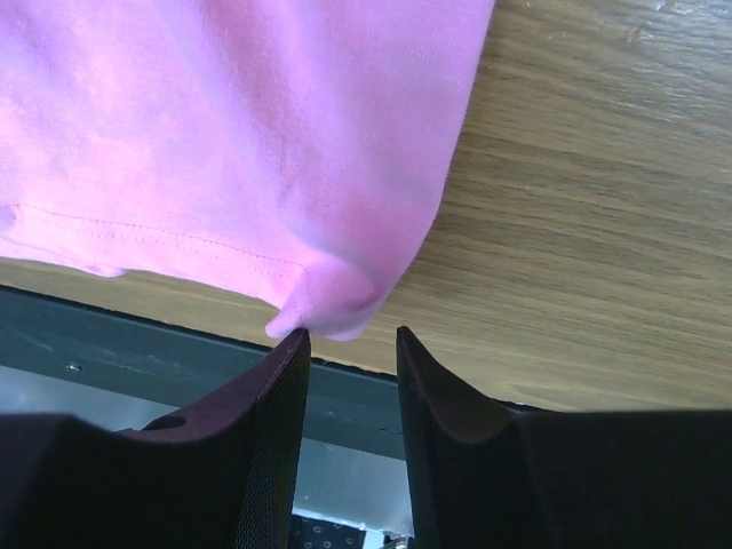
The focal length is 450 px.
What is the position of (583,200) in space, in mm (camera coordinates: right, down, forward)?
(54, -19, 113)

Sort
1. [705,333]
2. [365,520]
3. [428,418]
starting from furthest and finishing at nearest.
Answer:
1. [365,520]
2. [705,333]
3. [428,418]

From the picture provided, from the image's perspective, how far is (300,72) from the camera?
94 mm

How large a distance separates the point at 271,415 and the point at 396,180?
0.062 meters

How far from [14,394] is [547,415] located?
51.0cm

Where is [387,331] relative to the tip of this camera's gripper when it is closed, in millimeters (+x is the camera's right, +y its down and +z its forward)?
(13, 3, 36)

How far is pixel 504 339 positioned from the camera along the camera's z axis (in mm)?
173

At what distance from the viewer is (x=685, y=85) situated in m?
0.086

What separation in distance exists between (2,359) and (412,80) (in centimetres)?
37.1

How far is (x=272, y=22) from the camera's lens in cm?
8.7

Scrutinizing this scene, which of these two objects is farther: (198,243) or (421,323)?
(421,323)

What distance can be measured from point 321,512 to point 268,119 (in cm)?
64.6

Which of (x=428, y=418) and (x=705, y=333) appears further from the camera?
(x=705, y=333)

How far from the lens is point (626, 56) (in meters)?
0.084

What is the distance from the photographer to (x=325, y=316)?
14.5cm

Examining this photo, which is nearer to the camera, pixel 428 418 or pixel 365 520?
pixel 428 418

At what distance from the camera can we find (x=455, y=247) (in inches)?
5.37

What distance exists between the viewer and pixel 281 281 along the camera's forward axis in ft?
0.501

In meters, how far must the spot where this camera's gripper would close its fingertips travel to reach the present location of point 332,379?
0.094

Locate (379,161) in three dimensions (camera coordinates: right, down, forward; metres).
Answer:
(0.002, -0.028, 0.108)

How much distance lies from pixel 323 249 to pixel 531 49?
73mm

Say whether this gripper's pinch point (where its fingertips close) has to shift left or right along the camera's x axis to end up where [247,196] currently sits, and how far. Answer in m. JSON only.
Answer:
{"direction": "left", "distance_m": 0.028}

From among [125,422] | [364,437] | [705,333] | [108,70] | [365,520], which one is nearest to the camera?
[108,70]

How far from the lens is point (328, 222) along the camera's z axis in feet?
0.401

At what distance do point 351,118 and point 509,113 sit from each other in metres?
0.035

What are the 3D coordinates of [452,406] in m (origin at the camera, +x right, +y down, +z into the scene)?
(0.015, 0.024, 0.082)

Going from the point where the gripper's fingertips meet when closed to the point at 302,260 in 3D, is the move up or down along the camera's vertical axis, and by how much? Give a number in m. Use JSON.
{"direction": "up", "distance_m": 0.025}
